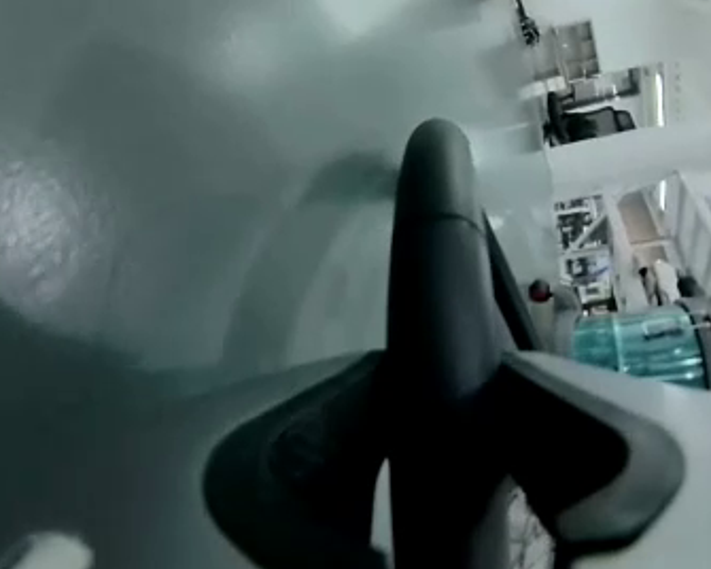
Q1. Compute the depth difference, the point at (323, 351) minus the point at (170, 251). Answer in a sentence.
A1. I'd say 67 mm.

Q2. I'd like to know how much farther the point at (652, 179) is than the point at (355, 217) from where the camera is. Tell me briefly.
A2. 955 mm.

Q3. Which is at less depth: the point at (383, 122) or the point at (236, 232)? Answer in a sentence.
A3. I'd say the point at (236, 232).

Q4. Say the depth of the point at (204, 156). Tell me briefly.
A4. 137 mm.

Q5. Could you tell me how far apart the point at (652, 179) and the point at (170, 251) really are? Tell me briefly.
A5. Best guess: 2008 mm.

